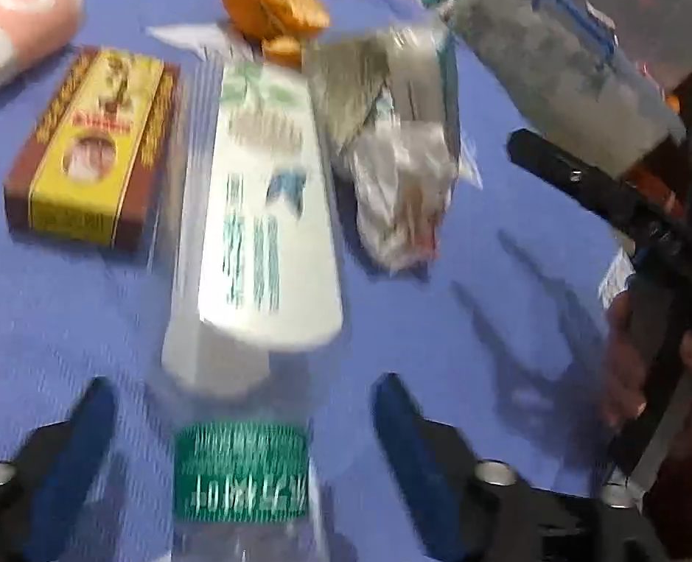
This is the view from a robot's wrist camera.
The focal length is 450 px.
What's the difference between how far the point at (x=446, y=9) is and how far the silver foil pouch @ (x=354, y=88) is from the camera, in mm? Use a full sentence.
The depth of the point at (x=446, y=9) minus the depth of the silver foil pouch @ (x=354, y=88) comes out to 541 mm.

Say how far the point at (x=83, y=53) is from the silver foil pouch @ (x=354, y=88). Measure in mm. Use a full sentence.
A string stretched from the point at (x=83, y=53) to the silver foil pouch @ (x=354, y=88) would measure 151 mm.

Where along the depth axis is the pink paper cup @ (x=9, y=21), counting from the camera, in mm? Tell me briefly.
The pink paper cup @ (x=9, y=21) sits 162 mm from the camera.

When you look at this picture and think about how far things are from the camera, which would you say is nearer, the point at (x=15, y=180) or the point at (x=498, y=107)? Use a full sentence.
Between the point at (x=15, y=180) and the point at (x=498, y=107), the one closer to the camera is the point at (x=15, y=180).

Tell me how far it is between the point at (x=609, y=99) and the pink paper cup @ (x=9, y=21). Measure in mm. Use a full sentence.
The direct distance between the point at (x=609, y=99) and the pink paper cup @ (x=9, y=21) works out to 755 mm.

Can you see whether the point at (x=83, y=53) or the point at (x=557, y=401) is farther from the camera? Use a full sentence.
Looking at the point at (x=83, y=53) and the point at (x=557, y=401), the one further back is the point at (x=557, y=401).

